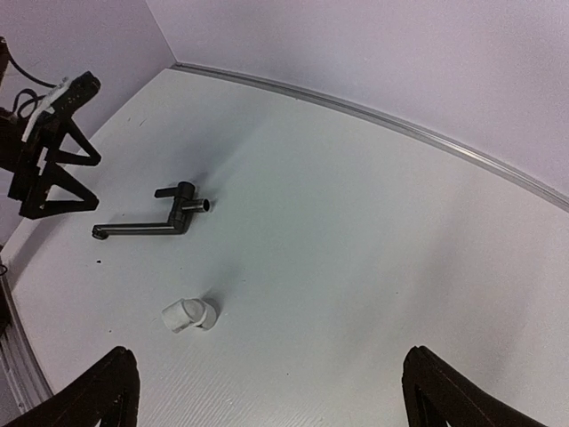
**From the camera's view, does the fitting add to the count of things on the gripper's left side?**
yes

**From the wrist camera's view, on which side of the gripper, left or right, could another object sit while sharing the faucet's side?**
left

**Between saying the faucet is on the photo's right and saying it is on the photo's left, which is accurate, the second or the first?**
the second

